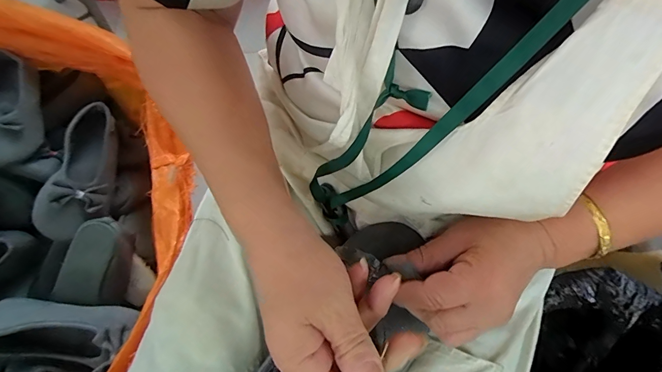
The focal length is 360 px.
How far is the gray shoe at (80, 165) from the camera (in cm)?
57.4
